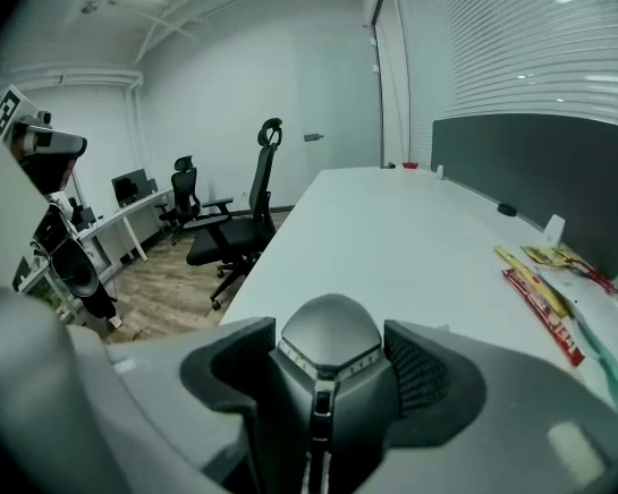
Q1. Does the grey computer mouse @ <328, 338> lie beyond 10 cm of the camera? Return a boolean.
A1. False

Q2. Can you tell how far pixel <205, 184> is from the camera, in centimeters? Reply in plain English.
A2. The range from the camera to pixel <205, 184> is 269.3 cm.

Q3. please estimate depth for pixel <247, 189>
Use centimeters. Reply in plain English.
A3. Pixel <247, 189> sits 264.0 cm from the camera.

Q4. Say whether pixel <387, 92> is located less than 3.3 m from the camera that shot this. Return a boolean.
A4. True

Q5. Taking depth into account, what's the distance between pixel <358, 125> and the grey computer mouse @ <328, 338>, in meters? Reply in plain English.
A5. The distance separating pixel <358, 125> and the grey computer mouse @ <328, 338> is roughly 2.253 m.

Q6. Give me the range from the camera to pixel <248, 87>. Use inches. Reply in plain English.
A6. Relative to the camera, pixel <248, 87> sits at a depth of 69.2 in.

